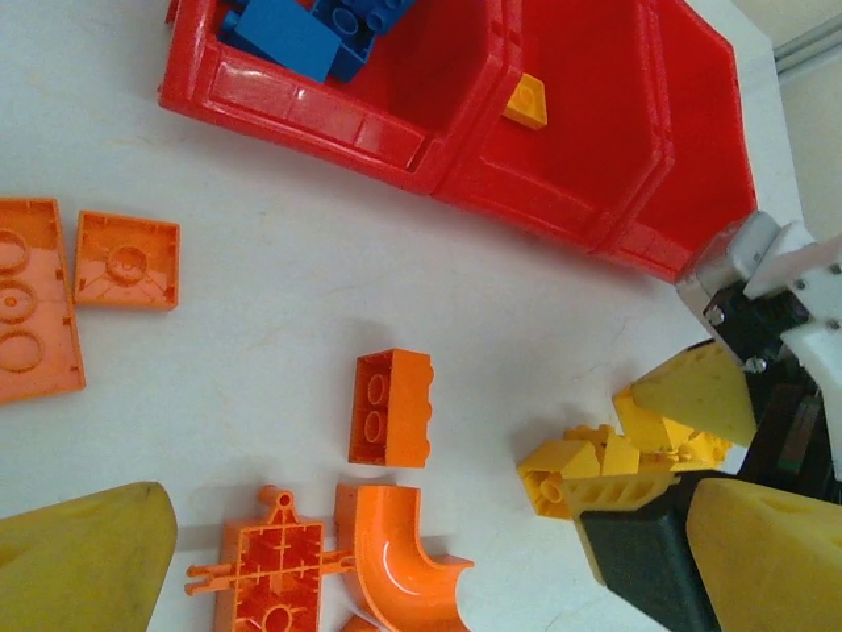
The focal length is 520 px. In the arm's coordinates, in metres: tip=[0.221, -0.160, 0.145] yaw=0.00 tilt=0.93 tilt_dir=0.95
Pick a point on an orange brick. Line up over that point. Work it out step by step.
Orange brick: pixel (391, 410)
Where the gripper would land: (218, 481)
Gap right in the picture ≈ 0.057 m
Gap up in the picture ≈ 0.027 m
Picture right, in the arm's axes = (cos(yaw), sin(yaw)) = (cos(0.00), sin(0.00)) = (1.000, 0.000)
Picture up, in the arm's axes = (-sin(yaw), cos(yaw)) = (0.000, 1.000)
Move = gap right * picture right + gap up * picture up = 0.057 * (1.000, 0.000) + 0.027 * (0.000, 1.000) = (0.057, 0.027) m
Target = tip + move = (0.221, -0.160) + (0.057, 0.027) = (0.278, -0.133) m
Length of the move = sqrt(0.057^2 + 0.027^2) = 0.063 m
Lined up already (within 0.02 m)? 0.063 >= 0.02, so no
